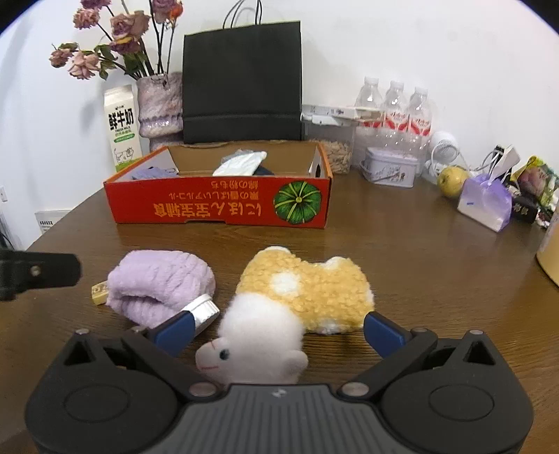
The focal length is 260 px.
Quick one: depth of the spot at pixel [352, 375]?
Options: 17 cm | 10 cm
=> 17 cm
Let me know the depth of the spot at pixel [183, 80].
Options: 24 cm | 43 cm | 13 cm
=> 43 cm
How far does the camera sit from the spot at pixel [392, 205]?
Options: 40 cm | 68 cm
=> 40 cm
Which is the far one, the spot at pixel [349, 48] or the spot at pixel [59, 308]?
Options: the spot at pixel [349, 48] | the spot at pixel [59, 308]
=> the spot at pixel [349, 48]
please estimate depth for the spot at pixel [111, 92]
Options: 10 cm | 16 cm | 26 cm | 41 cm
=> 41 cm
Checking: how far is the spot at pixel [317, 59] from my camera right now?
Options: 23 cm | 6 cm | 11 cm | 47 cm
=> 47 cm
